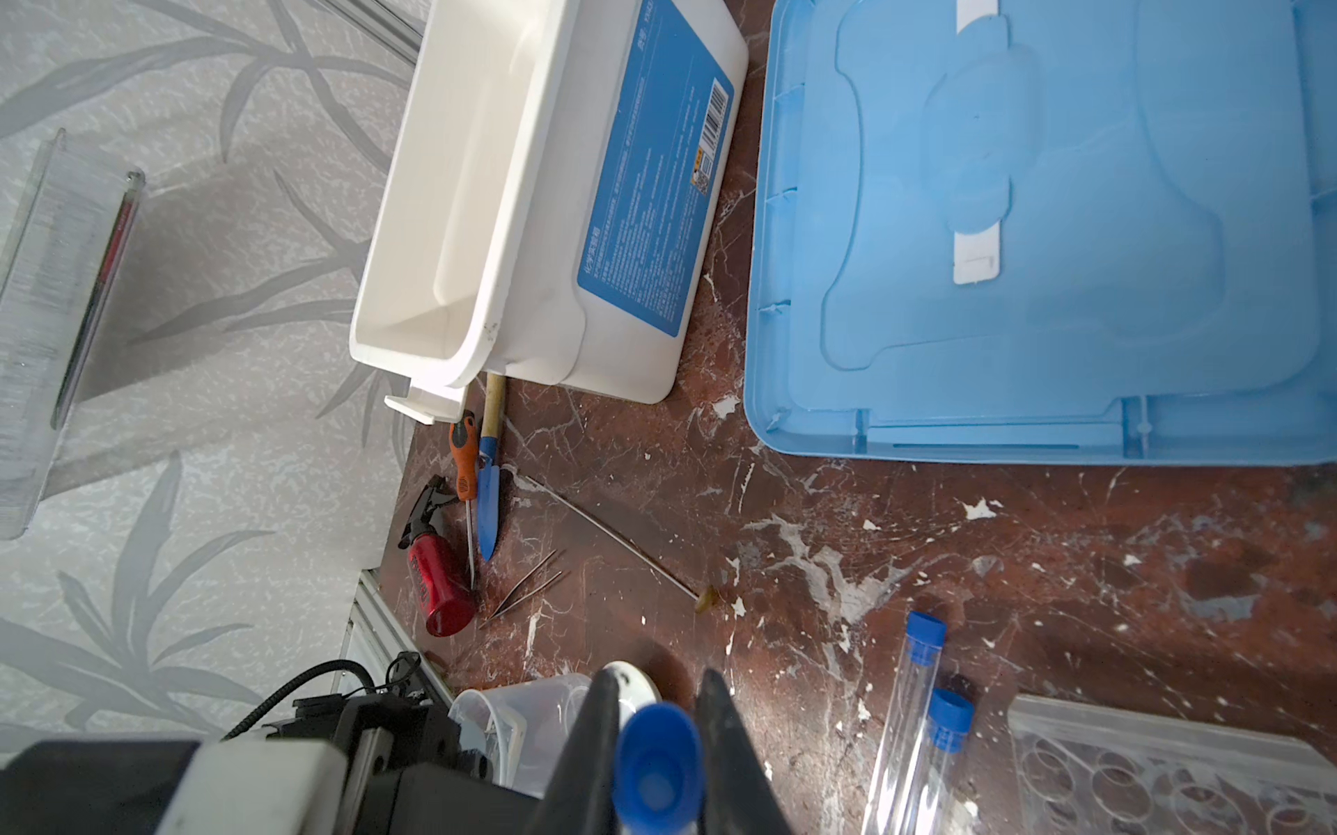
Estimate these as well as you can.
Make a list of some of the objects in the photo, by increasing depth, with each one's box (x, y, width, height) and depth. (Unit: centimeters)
- blue plastic box lid: [744, 0, 593, 464]; 22.5 cm
- clear plastic wall holder: [861, 612, 85, 223]; 22.5 cm
- white plastic container: [350, 0, 397, 423]; 24.8 cm
- blue trowel: [477, 372, 29, 190]; 51.5 cm
- orange handle screwdriver: [449, 410, 30, 92]; 54.3 cm

